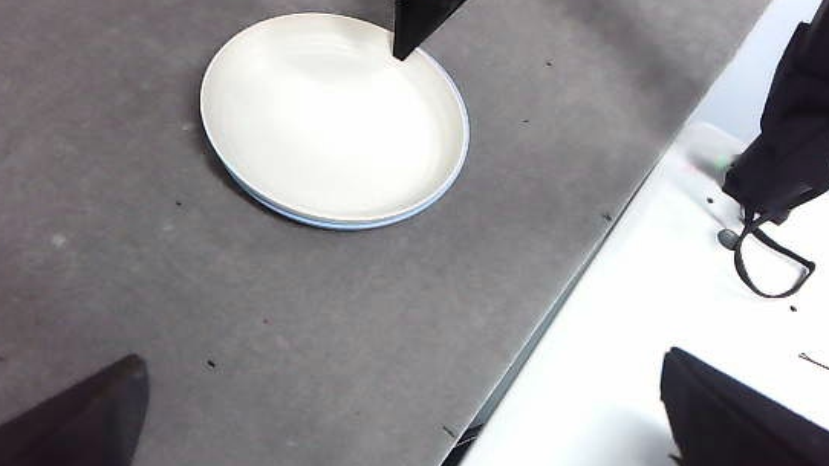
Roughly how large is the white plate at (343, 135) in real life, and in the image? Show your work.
Actual size ≈ 20.7 cm
Edge pixels: (213, 61), (453, 181)
Size in the image = √((453 - 213)² + (181 - 61)²) = 268 px
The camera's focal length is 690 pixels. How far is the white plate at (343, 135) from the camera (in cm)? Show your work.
Distance from the camera = focal length · actual size / size in the image = 690 · 20.7 / 268 = 53.3 cm
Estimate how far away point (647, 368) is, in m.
0.495
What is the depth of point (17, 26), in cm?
55.6
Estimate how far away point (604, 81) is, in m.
0.636
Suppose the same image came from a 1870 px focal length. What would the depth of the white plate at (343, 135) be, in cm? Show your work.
Distance from the camera = focal length · actual size / size in the image = 1870 · 20.7 / 268 = 144.4 cm
